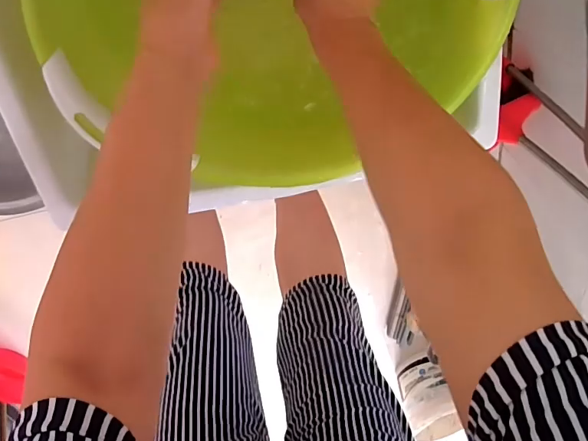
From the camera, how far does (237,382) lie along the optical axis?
611 mm

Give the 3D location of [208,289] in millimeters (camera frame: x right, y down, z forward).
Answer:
(-125, 102, 679)

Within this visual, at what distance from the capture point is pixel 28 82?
364mm

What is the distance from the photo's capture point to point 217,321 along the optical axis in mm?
656

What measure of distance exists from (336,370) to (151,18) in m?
0.498

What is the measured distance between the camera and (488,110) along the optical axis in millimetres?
458

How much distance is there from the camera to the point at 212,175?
443 millimetres

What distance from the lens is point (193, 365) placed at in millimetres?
592

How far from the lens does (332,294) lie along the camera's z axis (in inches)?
27.07

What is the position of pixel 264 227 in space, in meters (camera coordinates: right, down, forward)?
(-0.071, 0.017, 1.117)

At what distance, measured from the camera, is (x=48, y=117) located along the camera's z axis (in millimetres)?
391

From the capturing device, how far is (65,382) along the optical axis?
226mm

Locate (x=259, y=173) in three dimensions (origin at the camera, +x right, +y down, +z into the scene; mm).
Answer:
(-34, -46, 456)
